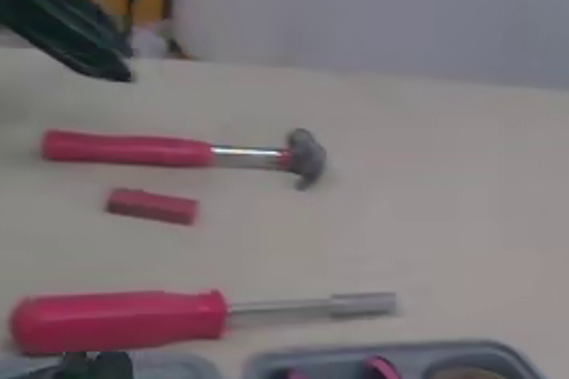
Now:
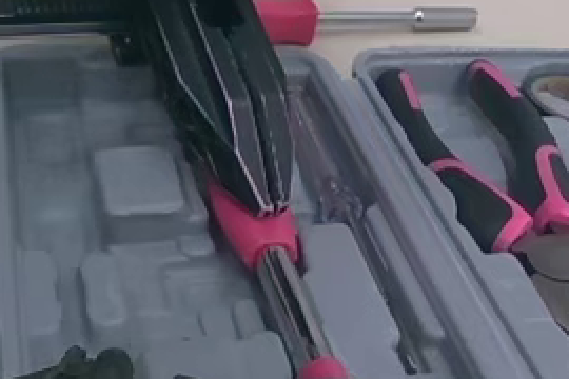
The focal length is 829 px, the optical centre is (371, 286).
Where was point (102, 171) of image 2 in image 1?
out of view
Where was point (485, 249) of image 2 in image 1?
out of view
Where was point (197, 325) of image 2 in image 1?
out of view
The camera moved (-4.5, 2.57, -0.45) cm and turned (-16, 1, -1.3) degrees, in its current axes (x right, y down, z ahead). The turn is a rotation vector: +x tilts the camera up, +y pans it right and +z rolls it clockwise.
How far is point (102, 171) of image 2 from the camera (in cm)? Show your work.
In image 1: out of view, so can't triangulate
Depth by eye ≈ 23.6 cm
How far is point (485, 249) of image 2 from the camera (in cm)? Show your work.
In image 1: out of view, so can't triangulate
Depth by eye ≈ 25.5 cm
